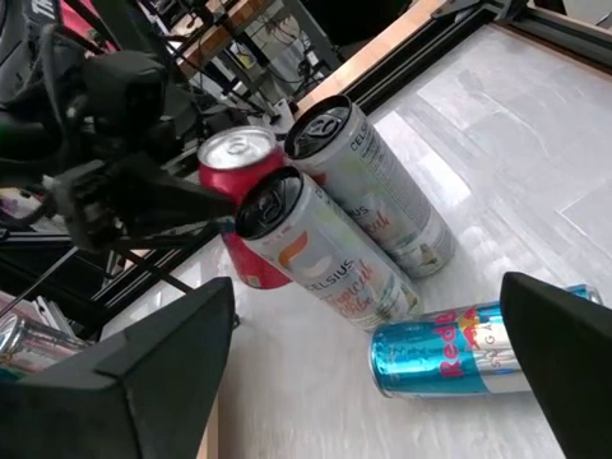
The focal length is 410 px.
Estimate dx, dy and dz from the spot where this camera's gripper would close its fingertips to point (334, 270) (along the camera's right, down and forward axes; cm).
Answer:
(0.3, 0.8, 15.5)

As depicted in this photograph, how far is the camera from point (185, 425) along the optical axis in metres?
0.08

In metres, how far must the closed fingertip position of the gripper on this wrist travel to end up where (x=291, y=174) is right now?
0.15

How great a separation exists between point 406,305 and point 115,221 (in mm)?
214

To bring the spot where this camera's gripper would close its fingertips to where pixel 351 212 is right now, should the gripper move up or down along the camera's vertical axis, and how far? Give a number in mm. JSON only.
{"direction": "up", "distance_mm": 30}

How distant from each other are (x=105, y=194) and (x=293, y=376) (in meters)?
0.22

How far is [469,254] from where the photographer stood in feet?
1.06

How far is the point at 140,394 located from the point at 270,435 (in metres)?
0.33

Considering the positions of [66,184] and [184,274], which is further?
[184,274]

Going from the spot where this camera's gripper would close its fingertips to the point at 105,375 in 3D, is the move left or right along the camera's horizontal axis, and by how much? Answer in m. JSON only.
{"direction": "left", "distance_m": 0.044}

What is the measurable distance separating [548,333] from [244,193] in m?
0.21

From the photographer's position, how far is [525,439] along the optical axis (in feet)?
0.75

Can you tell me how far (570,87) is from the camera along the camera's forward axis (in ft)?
1.17

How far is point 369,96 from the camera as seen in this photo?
551mm

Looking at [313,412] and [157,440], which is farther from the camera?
[313,412]

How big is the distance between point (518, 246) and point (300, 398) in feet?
0.71

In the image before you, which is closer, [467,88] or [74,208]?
[74,208]

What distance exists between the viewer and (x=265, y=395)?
1.261ft

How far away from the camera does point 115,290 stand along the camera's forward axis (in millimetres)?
675

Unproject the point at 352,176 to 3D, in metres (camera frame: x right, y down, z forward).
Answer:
(0.030, -0.034, 0.267)

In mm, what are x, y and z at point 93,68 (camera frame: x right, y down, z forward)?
(-154, -117, 306)

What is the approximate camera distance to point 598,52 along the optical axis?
1.115 ft

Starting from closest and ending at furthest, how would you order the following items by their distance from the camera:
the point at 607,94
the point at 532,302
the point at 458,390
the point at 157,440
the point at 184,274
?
the point at 157,440 < the point at 532,302 < the point at 458,390 < the point at 607,94 < the point at 184,274

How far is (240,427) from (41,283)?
395 mm

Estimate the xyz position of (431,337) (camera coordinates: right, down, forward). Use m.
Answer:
(0.076, 0.065, 0.245)

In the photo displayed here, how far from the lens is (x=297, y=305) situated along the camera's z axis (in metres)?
0.43

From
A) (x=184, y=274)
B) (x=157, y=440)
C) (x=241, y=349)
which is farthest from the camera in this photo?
(x=184, y=274)
